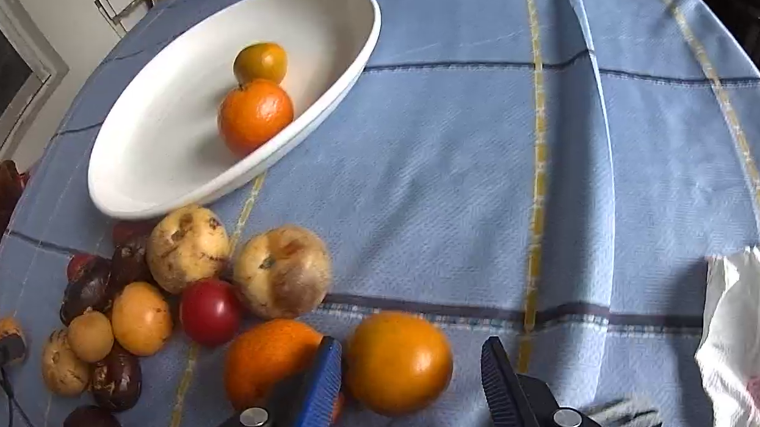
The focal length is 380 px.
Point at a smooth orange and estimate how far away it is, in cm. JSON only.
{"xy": [398, 362], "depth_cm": 11.0}
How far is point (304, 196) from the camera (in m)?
0.20
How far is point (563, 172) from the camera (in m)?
0.17
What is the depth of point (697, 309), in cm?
13.0
